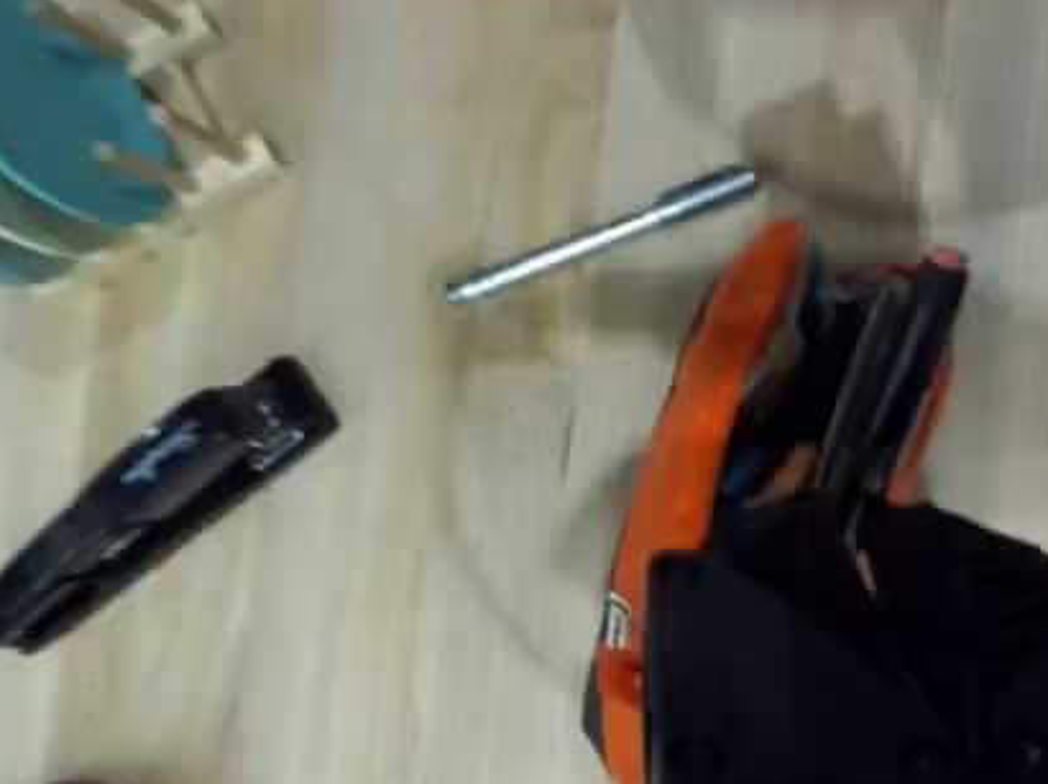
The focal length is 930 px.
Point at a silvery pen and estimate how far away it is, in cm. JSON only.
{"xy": [599, 238], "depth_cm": 39.8}
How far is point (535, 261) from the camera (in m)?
0.399
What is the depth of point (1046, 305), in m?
0.381
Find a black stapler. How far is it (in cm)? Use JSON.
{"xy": [149, 499], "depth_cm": 36.8}
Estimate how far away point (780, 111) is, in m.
0.393
